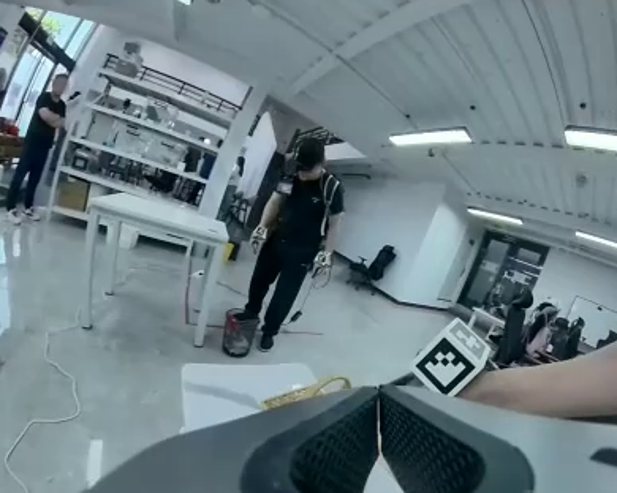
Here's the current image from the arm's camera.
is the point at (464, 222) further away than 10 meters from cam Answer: No
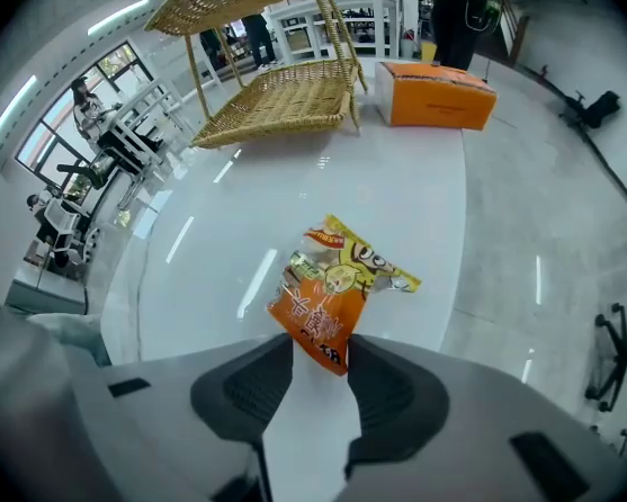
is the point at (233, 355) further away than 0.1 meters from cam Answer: No
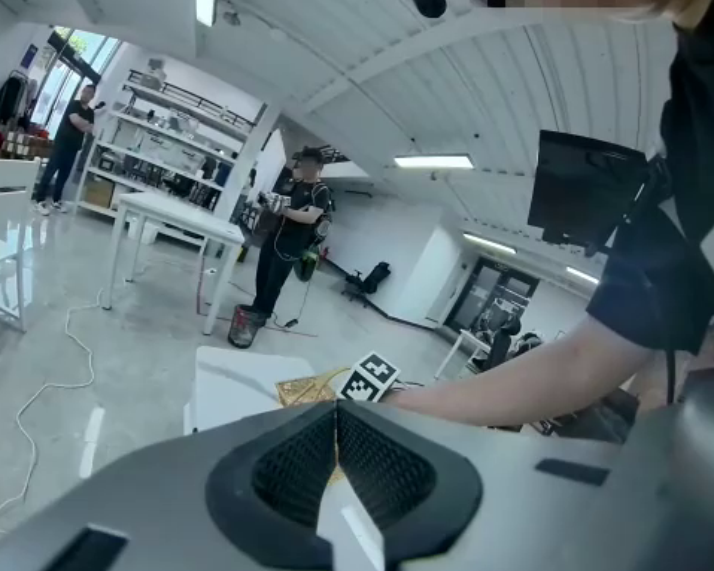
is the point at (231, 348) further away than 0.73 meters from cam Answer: Yes
